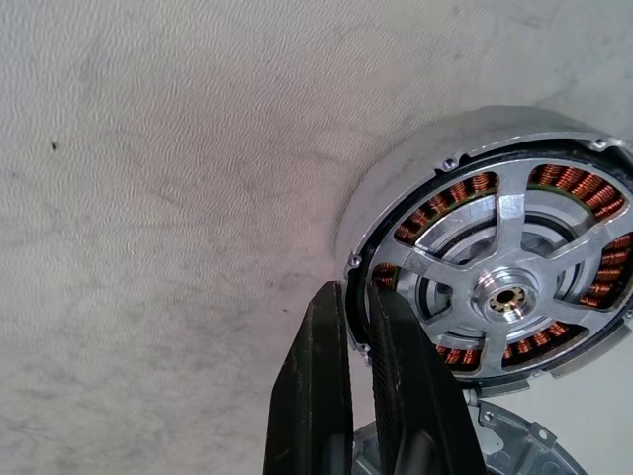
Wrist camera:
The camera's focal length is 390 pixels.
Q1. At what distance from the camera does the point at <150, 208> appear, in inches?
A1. Along the camera's viewing axis, the point at <150, 208> is 4 in out.

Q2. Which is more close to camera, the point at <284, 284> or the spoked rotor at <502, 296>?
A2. The point at <284, 284> and the spoked rotor at <502, 296> differ in depth, and the closer of them is the spoked rotor at <502, 296>.

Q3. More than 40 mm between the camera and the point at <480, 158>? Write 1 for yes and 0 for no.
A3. 1

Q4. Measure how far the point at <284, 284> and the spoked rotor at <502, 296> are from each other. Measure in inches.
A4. Measured point to point, the point at <284, 284> and the spoked rotor at <502, 296> are 3 in apart.

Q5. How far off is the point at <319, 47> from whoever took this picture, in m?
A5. The camera sees the point at <319, 47> at a depth of 0.11 m.

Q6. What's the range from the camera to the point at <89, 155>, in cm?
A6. The point at <89, 155> sits 10 cm from the camera.

